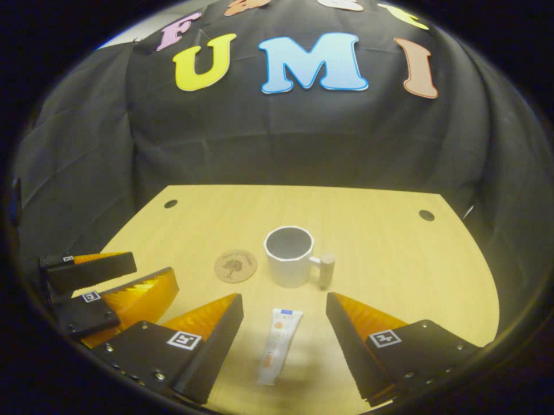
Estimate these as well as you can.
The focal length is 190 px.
the depth at the surface at (119, 248) (m)?

approx. 0.408 metres

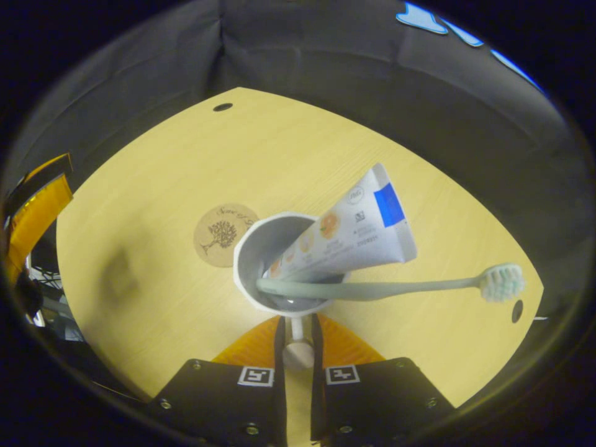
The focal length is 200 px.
the depth at the surface at (153, 241) (m)?

approx. 0.258 metres

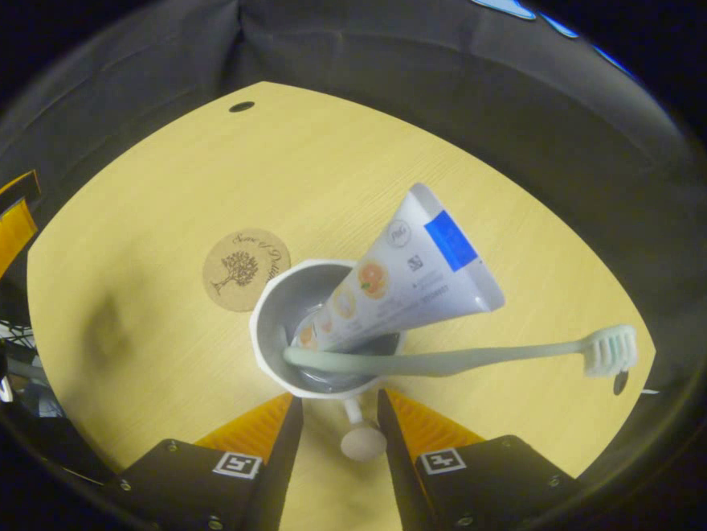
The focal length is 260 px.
the depth at the surface at (405, 484) (m)?

approx. 0.062 metres

